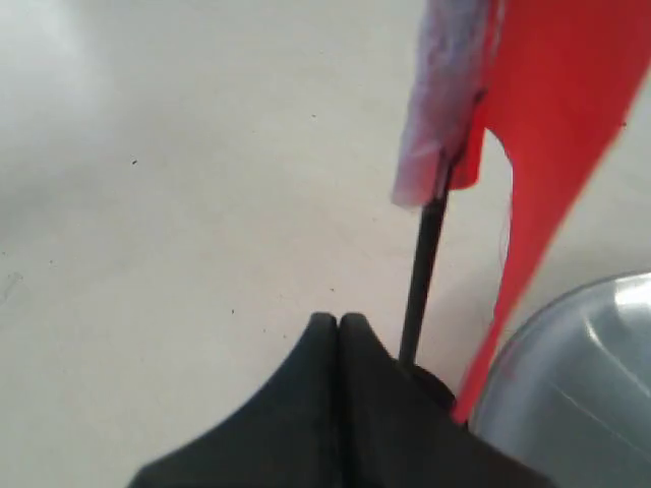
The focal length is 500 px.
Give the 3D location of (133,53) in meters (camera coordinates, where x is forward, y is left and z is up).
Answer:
(0.448, 0.169, 0.150)

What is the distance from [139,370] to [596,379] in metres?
0.22

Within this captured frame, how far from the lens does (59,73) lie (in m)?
0.43

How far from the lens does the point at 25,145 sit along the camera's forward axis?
0.36m

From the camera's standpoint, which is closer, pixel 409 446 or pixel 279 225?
pixel 409 446

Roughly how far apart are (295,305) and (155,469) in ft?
0.71

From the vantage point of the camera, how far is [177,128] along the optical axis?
1.238ft

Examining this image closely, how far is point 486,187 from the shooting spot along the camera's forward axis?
334mm

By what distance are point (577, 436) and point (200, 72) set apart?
0.37m

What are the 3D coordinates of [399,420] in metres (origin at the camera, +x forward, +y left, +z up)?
(0.072, -0.011, -0.028)

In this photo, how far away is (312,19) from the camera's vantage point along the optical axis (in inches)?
19.48

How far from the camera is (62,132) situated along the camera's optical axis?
0.37m

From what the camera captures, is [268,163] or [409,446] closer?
[409,446]

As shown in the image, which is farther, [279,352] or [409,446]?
[279,352]

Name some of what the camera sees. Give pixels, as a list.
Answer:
- red flag cloth (555, 121)
- stick (422, 273)

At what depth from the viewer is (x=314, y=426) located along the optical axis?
0.228 feet

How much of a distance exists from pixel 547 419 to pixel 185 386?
16.5 centimetres

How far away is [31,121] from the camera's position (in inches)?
15.03
